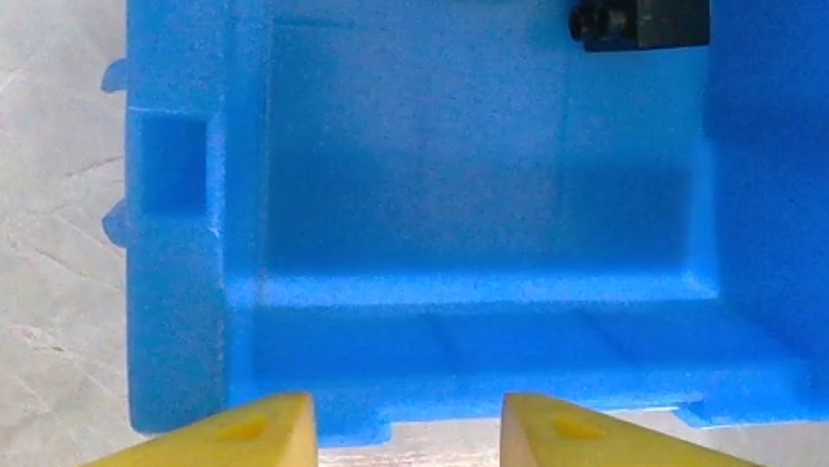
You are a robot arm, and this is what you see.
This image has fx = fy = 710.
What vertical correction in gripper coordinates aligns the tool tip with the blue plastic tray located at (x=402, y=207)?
For the arm to point straight at the blue plastic tray located at (x=402, y=207), its up/down shift in the gripper's frame is 2.3 cm down.
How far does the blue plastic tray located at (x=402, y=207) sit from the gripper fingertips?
The blue plastic tray sits 10.4 cm from the gripper's fingertips.
